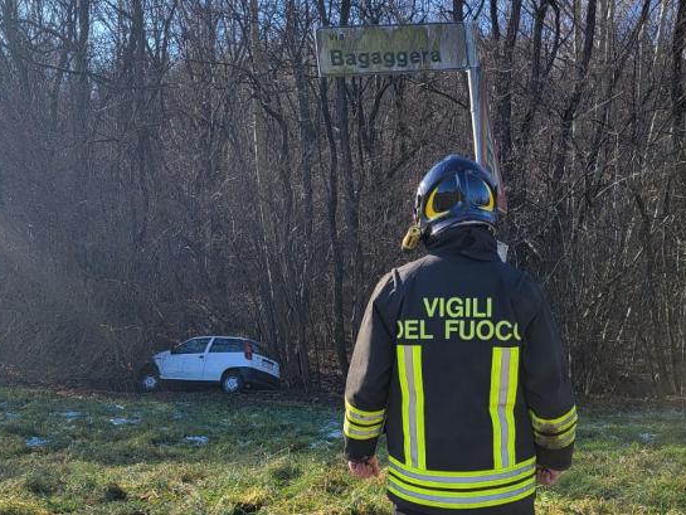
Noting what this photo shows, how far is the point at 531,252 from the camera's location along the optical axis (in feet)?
44.7

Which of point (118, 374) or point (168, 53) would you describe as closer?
point (118, 374)

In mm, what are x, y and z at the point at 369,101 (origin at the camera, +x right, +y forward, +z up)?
(563, 17317, 3326)

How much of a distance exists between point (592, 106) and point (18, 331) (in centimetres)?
1208

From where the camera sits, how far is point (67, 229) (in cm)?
1677

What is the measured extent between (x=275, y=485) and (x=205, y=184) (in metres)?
12.9

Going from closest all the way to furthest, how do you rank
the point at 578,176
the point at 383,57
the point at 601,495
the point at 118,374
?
1. the point at 601,495
2. the point at 383,57
3. the point at 578,176
4. the point at 118,374

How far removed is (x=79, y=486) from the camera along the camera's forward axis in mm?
6068

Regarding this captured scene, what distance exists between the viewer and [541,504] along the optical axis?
531 centimetres

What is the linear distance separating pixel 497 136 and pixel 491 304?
1154 centimetres

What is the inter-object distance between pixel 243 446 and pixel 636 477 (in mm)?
4246

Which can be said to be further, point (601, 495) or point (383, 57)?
point (383, 57)

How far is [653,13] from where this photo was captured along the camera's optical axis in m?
16.0

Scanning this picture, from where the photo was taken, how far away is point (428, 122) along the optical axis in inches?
613

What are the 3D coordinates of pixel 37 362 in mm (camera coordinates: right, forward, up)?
(-6266, 16597, -2140)

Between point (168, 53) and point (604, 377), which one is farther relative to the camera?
point (168, 53)

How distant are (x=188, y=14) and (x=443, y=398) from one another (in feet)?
58.6

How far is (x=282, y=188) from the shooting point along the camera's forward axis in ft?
54.3

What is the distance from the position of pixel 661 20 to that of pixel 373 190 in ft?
19.5

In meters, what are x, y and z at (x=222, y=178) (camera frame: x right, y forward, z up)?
(-2.71, 18.22, 1.78)

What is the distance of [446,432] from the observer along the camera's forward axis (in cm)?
273

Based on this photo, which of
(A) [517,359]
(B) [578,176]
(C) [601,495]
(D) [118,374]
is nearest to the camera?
(A) [517,359]

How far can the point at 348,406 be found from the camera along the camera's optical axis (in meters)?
2.90
